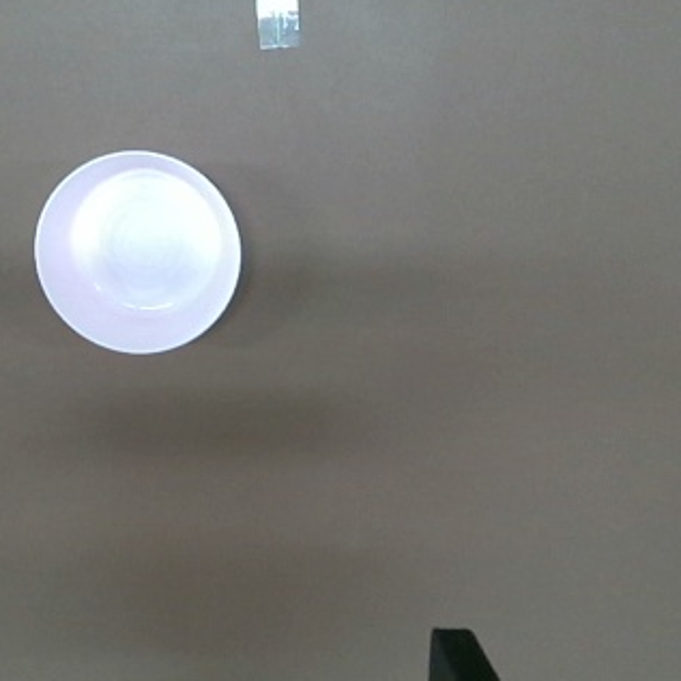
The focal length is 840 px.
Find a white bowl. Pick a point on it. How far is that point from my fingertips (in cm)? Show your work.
Where the fingertips would meet: pixel (188, 644), depth ~ 16.4 cm
White bowl: pixel (136, 243), depth ~ 51.9 cm
Forward = object depth - fingertip depth = 51.9 - 16.4 = 35.5 cm
Right of the fingertips ~ -5.5 cm
Down from the fingertips ~ -11.5 cm
Distance = sqrt(forward**2 + right**2 + down**2) = sqrt(35.5**2 + (-5.5)**2 + (-11.5)**2) = 37.7 cm
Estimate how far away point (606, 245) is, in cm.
52.3
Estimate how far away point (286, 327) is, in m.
0.536
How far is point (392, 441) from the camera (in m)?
0.556
